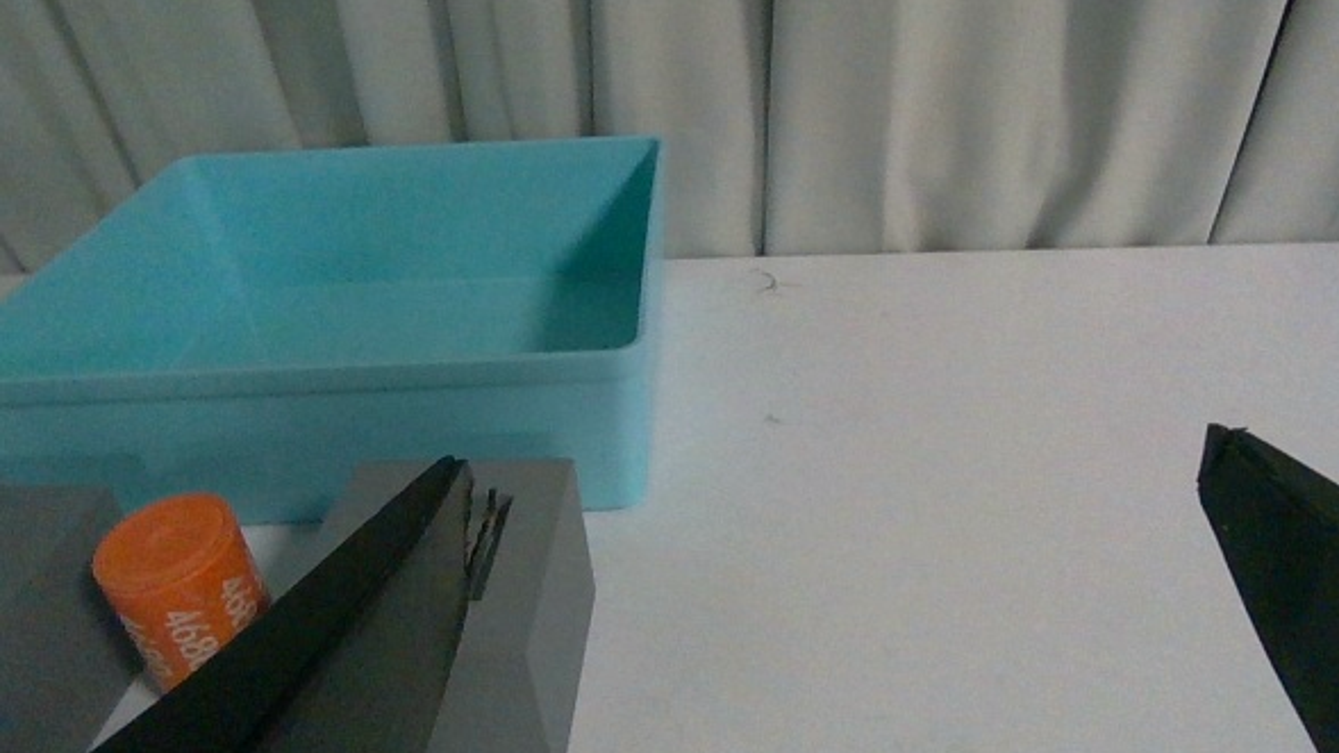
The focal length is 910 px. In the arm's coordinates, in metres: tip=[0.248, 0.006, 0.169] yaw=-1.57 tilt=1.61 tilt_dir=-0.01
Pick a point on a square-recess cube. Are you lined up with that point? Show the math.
Square-recess cube: at (526, 663)
Spot straight below the gripper: below the picture
Gap right in the picture ≈ -0.078 m
Gap up in the picture ≈ 0.116 m
Picture right, in the arm's axes = (cos(yaw), sin(yaw)) = (cos(-1.57), sin(-1.57)) = (0.001, -1.000)
Picture up, in the arm's axes = (-sin(yaw), cos(yaw)) = (1.000, 0.001)
Move = gap right * picture right + gap up * picture up = -0.078 * (0.001, -1.000) + 0.116 * (1.000, 0.001) = (0.116, 0.078) m
Goal = tip + move = (0.248, 0.006) + (0.116, 0.078) = (0.364, 0.084) m
Distance to move = sqrt(0.116^2 + 0.078^2) = 0.140 m
Lined up (within 0.02 m)? 0.140 >= 0.02, so no
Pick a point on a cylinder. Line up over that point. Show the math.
Cylinder: at (180, 588)
Spot straight below the gripper: below the picture
Gap right in the picture ≈ -0.205 m
Gap up in the picture ≈ 0.147 m
Picture right, in the arm's axes = (cos(yaw), sin(yaw)) = (cos(-1.57), sin(-1.57)) = (0.001, -1.000)
Picture up, in the arm's axes = (-sin(yaw), cos(yaw)) = (1.000, 0.001)
Move = gap right * picture right + gap up * picture up = -0.205 * (0.001, -1.000) + 0.147 * (1.000, 0.001) = (0.147, 0.205) m
Goal = tip + move = (0.248, 0.006) + (0.147, 0.205) = (0.395, 0.211) m
Distance to move = sqrt(0.147^2 + 0.205^2) = 0.252 m
Lined up to begin with (within 0.02 m)? 0.252 >= 0.02, so no
